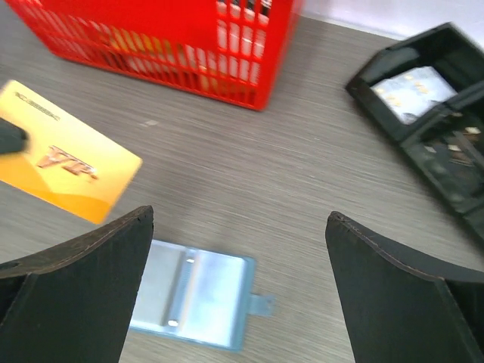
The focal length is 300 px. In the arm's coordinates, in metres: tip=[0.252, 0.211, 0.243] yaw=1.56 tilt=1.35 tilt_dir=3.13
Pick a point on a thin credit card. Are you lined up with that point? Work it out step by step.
Thin credit card: pixel (69, 166)
Where the gripper would land if lowered vertically: (244, 283)
Error right in the image ≈ -0.106 m
Error up in the image ≈ 0.040 m
Image right, in the arm's axes = (cos(yaw), sin(yaw)) = (cos(1.56), sin(1.56)) = (0.011, 1.000)
Image up, in the arm's axes = (-sin(yaw), cos(yaw)) = (-1.000, 0.011)
Move = error right * image right + error up * image up = -0.106 * (0.011, 1.000) + 0.040 * (-1.000, 0.011) = (-0.041, -0.106) m
Target = tip + move = (0.252, 0.211) + (-0.041, -0.106) = (0.211, 0.105) m
Length of the move = sqrt((-0.041)^2 + (-0.106)^2) = 0.114 m
Lined up (within 0.02 m)? 0.114 >= 0.02, so no
